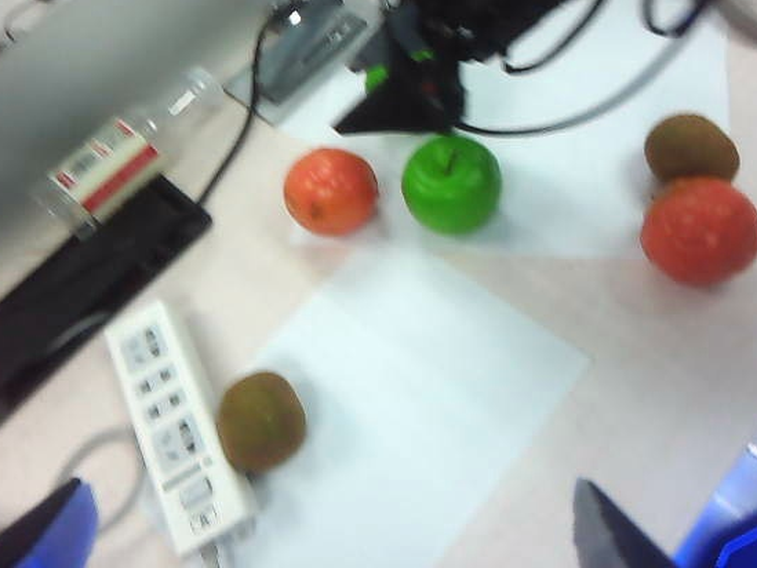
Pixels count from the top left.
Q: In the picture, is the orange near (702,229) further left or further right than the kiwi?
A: Right.
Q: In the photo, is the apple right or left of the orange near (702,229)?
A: Left.
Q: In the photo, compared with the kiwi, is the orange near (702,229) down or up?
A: Up.
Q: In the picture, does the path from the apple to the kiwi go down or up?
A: Down.
